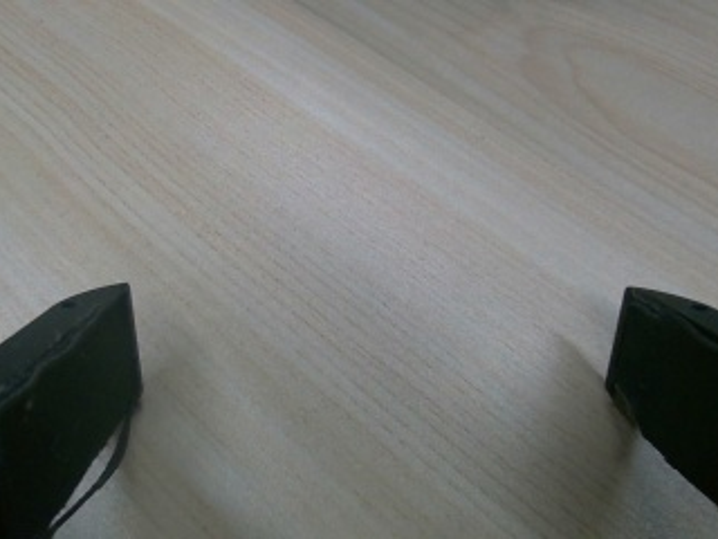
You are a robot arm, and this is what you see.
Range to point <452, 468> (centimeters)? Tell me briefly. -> Roughly 9 cm.
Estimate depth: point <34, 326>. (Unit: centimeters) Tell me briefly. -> Around 6 cm.
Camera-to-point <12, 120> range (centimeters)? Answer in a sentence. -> I'd estimate 12 cm.
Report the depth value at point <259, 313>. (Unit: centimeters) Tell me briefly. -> 10 cm, roughly.
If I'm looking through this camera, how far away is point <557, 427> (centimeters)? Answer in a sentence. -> I'd estimate 10 cm.
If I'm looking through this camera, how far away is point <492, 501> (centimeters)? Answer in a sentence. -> The depth is 9 cm.
